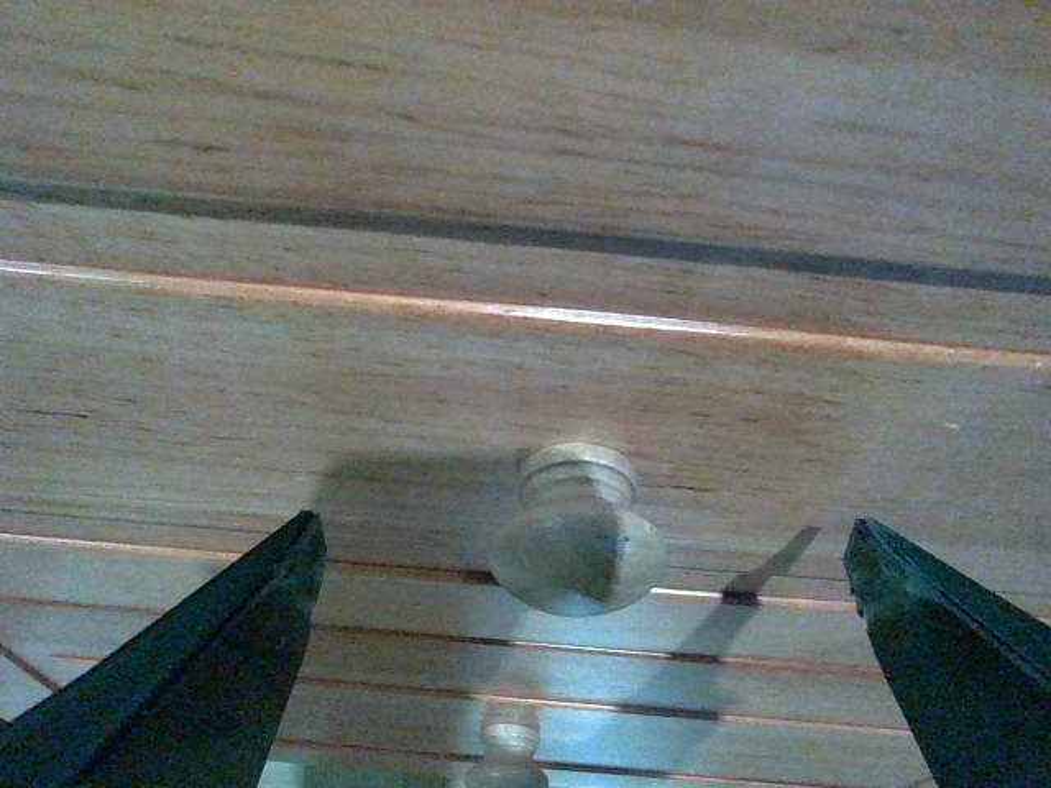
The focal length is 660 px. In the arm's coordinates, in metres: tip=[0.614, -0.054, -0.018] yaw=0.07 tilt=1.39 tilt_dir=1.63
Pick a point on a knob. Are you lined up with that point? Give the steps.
Knob: at (578, 544)
Going straight down, the gripper lands at: (582, 541)
Error right in the image ~ -0.003 m
Error up in the image ~ -0.009 m
Image right, in the arm's axes = (cos(yaw), sin(yaw)) = (cos(0.07), sin(0.07)) = (0.998, 0.070)
Image up, in the arm's axes = (-sin(yaw), cos(yaw)) = (-0.070, 0.998)
Move = error right * image right + error up * image up = -0.003 * (0.998, 0.070) + (-0.009) * (-0.070, 0.998) = (-0.002, -0.009) m
New position = tip + move = (0.614, -0.054) + (-0.002, -0.009) = (0.612, -0.063) m
Length of the move = sqrt((-0.002)**2 + (-0.009)**2) = 0.009 m
Lined up (within 0.02 m)? 0.009 < 0.02, so yes
